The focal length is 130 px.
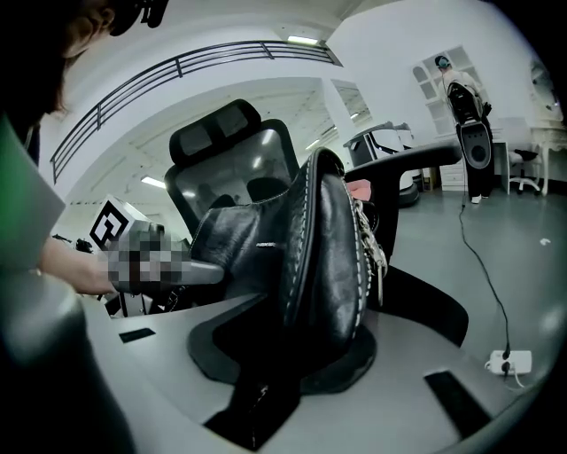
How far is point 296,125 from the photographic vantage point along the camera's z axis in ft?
11.815

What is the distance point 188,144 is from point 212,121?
0.134 metres

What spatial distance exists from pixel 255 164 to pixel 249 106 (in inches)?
8.82

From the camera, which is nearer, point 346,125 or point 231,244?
point 231,244

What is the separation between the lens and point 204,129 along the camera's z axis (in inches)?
16.13

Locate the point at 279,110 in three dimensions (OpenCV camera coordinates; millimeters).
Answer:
(-124, -2779, 2576)

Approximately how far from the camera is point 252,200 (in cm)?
43.7

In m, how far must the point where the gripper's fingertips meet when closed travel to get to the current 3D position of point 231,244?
0.101

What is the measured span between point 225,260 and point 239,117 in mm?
522

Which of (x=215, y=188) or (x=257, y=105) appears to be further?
(x=257, y=105)

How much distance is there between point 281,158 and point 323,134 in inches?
244.12

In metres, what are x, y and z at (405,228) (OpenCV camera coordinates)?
(1.209, 0.007, 1.076)

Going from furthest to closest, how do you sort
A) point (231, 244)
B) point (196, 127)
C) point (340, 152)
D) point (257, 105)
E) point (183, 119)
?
point (340, 152) → point (257, 105) → point (183, 119) → point (196, 127) → point (231, 244)

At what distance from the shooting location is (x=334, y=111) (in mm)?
1779

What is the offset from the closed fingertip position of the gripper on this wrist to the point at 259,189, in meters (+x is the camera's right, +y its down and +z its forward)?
(-0.080, -0.183, 0.335)

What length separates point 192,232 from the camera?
406mm

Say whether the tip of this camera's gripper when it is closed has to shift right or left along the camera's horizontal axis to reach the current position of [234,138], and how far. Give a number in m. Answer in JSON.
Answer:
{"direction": "left", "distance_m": 0.190}

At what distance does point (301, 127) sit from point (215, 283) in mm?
5069

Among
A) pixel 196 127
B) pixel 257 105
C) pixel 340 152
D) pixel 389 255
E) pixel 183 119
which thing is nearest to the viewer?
pixel 389 255

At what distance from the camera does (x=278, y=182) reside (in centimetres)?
44.7

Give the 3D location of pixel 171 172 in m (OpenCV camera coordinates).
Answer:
(-0.447, -0.218, 0.413)

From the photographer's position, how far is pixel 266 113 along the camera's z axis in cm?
249.3

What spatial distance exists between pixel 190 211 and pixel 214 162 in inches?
7.90

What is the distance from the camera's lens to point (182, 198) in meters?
0.414

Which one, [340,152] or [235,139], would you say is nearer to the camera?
[235,139]

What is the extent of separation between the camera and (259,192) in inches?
17.34
